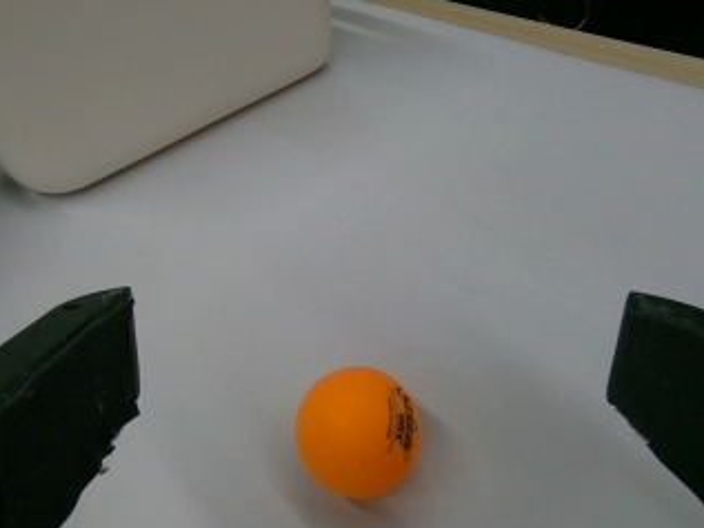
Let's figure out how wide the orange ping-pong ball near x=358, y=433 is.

3.8 centimeters

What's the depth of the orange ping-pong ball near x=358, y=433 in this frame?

13.8 centimeters

